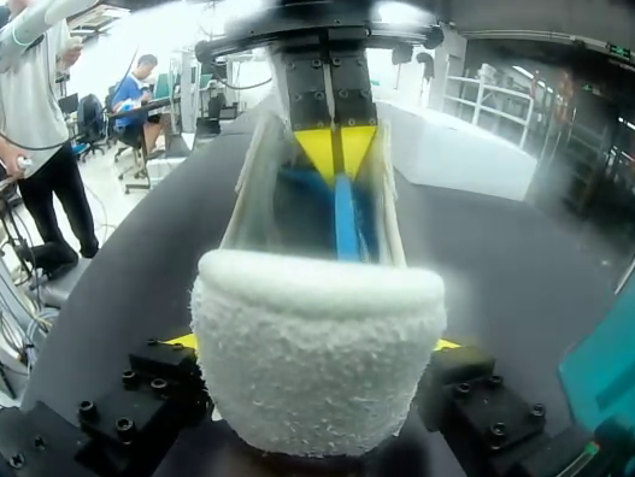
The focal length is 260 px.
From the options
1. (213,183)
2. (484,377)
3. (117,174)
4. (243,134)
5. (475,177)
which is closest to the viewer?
(484,377)

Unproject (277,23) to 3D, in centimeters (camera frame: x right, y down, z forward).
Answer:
(-2.2, -11.9, 10.2)

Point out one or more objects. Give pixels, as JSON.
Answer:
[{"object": "insole", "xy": [348, 223]}]

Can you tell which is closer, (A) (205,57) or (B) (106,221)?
(A) (205,57)

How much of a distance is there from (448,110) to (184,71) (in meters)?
4.523

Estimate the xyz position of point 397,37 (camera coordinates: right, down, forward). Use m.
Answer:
(0.050, -0.126, 0.118)

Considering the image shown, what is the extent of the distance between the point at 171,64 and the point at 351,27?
212.5cm

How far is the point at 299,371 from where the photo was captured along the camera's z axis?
4.9 cm

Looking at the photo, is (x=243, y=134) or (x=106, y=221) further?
(x=106, y=221)

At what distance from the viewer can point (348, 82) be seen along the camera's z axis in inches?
4.87

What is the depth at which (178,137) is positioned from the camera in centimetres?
165.2

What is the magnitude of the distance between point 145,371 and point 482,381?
11.2 centimetres

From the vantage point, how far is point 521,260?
230mm

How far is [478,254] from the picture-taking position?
0.231m

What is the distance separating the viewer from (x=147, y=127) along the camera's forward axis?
5.520 ft

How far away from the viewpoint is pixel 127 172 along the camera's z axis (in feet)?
7.239

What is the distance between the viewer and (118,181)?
202.2 centimetres

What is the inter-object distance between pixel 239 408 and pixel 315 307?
1.56 inches
